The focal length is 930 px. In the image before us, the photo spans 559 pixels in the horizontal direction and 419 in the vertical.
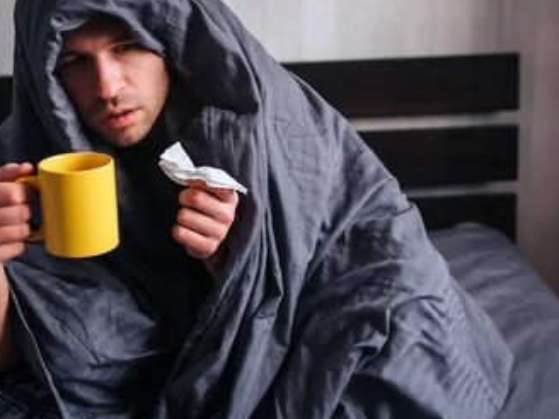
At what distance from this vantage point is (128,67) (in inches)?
50.4

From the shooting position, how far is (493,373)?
5.06ft

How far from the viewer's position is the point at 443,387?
1.38 m

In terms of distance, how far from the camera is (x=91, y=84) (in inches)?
49.9

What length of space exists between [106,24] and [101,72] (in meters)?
0.07

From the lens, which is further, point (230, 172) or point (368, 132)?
point (368, 132)

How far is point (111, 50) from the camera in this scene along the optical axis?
50.0 inches

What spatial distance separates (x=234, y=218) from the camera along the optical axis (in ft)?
4.04

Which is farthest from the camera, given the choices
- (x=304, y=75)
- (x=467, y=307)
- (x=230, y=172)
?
(x=304, y=75)

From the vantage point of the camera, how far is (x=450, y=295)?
4.79ft

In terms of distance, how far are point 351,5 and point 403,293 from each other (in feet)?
3.57

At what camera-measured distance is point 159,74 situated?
131 cm

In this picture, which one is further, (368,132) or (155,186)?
(368,132)

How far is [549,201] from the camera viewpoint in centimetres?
245

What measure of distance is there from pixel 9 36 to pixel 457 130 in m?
1.11

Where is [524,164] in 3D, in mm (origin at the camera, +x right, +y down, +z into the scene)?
(635, -117, 2416)

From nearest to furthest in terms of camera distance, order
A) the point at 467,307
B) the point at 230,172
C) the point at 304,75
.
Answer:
the point at 230,172
the point at 467,307
the point at 304,75

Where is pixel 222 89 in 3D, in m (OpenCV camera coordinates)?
(-0.08, -0.17, 1.33)

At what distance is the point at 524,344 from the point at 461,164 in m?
0.71

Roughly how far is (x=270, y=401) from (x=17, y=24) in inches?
25.9

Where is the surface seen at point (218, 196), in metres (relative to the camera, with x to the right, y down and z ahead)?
(-0.08, -0.02, 1.18)

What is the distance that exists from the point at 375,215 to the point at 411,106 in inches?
35.3

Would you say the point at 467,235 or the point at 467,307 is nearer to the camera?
the point at 467,307
